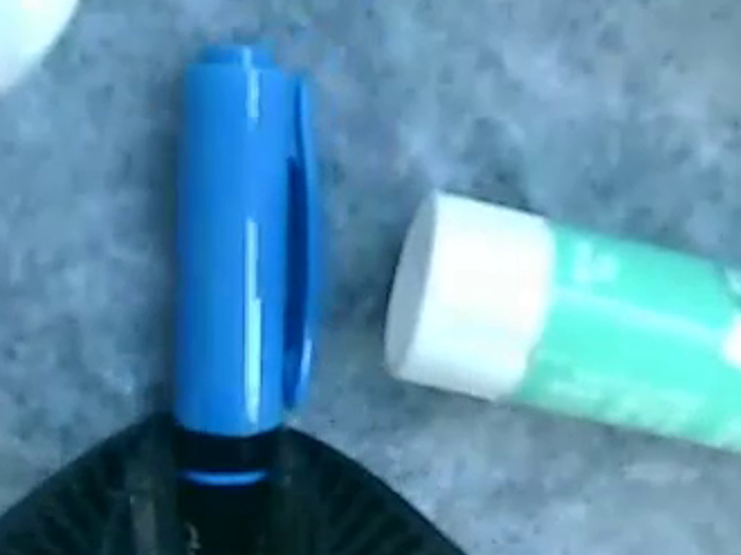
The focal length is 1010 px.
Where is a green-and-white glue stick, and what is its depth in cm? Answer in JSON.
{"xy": [522, 306], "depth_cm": 10.0}
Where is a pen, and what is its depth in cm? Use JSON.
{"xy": [248, 160], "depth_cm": 10.6}
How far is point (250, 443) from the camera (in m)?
0.107
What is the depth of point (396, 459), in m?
0.120
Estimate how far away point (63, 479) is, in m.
0.109
